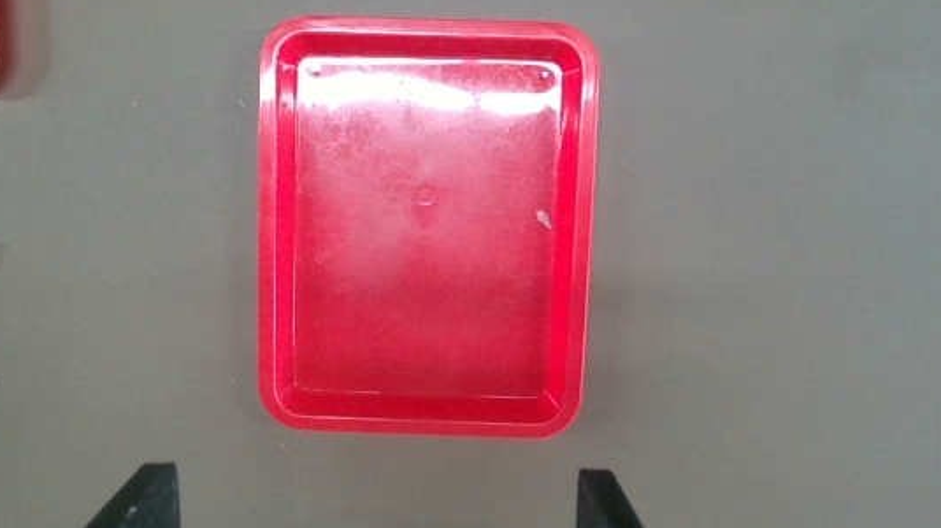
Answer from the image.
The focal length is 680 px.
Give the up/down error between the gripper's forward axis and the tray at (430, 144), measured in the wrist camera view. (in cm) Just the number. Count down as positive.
-8.8

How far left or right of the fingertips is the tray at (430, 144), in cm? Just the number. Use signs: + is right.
1.6

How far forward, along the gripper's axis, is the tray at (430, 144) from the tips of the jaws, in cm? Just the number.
41.1

